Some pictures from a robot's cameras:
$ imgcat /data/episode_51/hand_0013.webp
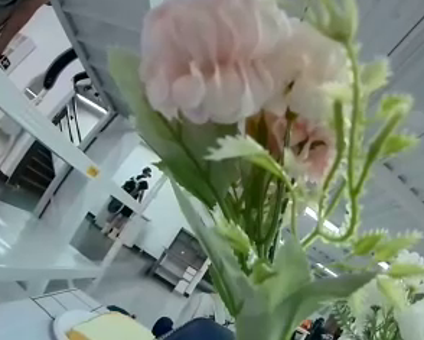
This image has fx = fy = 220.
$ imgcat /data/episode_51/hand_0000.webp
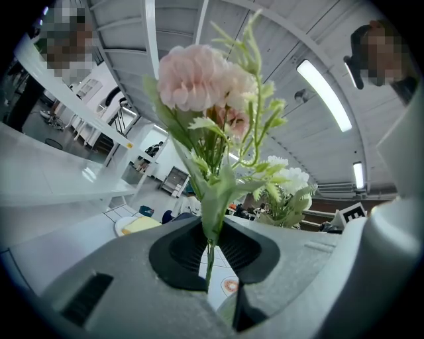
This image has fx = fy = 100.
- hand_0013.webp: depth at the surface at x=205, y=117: 95 millimetres
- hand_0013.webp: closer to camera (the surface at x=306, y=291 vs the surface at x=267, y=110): The surface at x=306, y=291
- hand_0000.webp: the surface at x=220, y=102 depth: 85 millimetres
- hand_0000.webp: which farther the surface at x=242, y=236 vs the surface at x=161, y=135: The surface at x=161, y=135
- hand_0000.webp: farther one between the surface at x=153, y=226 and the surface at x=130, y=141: The surface at x=130, y=141
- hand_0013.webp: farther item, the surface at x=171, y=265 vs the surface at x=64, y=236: The surface at x=171, y=265
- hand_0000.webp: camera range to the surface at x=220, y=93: 79 millimetres
